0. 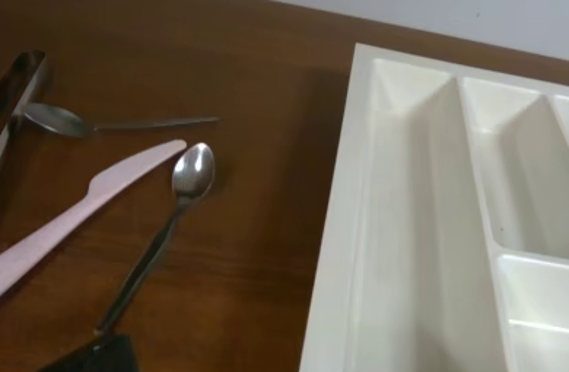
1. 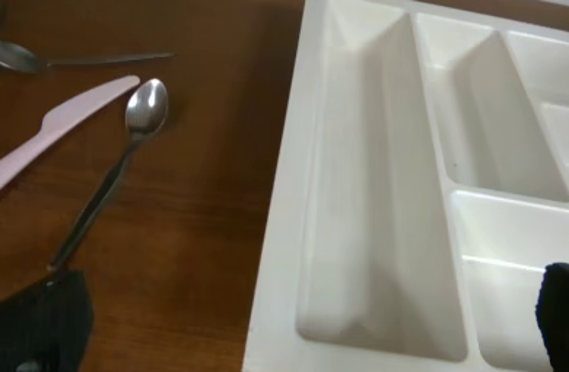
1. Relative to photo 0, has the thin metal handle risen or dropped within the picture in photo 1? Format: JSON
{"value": "risen"}
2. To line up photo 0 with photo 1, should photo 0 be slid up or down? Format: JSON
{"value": "up"}
